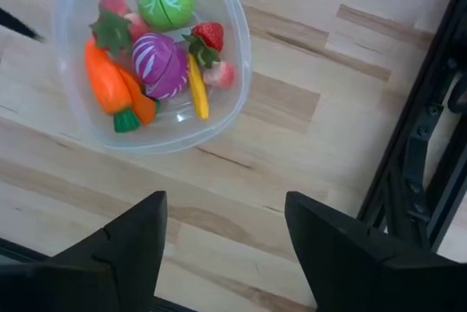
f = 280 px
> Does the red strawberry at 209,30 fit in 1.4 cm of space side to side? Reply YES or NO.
NO.
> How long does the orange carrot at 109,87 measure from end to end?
6.8 cm.
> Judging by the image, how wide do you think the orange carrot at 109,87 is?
2.9 cm.
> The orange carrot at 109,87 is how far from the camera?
25.9 cm.
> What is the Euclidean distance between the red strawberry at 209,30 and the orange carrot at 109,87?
10.5 cm.
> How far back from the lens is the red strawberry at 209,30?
25.4 cm.
